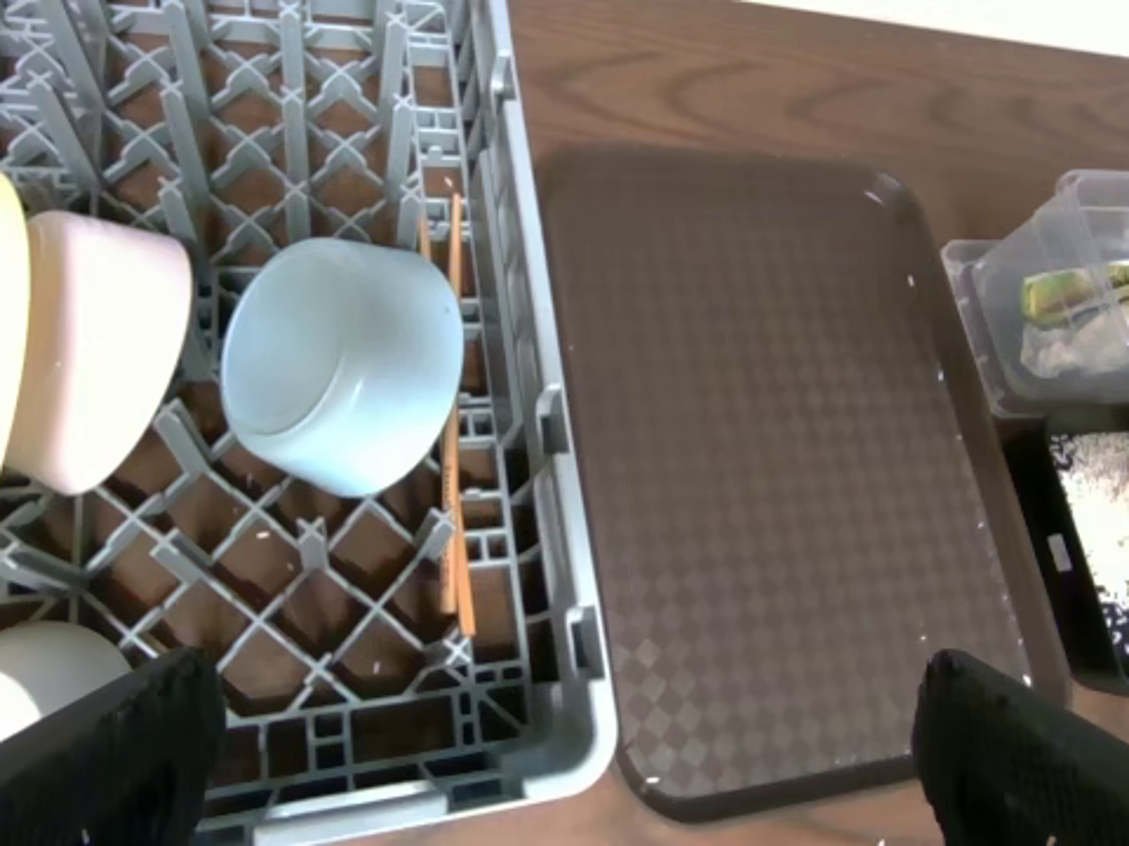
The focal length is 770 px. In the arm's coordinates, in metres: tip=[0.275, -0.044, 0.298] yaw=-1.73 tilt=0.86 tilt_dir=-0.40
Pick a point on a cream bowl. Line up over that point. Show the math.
Cream bowl: at (97, 353)
Going straight down, the gripper lands at: (387, 713)
Gap right in the picture ≈ -0.123 m
Gap up in the picture ≈ 0.122 m
Picture right, in the arm's axes = (cos(yaw), sin(yaw)) = (cos(-1.73), sin(-1.73)) = (-0.159, -0.987)
Picture up, in the arm's axes = (-sin(yaw), cos(yaw)) = (0.987, -0.159)
Move = gap right · picture right + gap up · picture up = -0.123 · (-0.159, -0.987) + 0.122 · (0.987, -0.159) = (0.140, 0.102) m
Target = tip + move = (0.275, -0.044) + (0.140, 0.102) = (0.415, 0.058) m
Length of the move = √(0.140² + 0.102²) = 0.173 m
Lined up to begin with (within 0.02 m)? 0.173 ≥ 0.02, so no
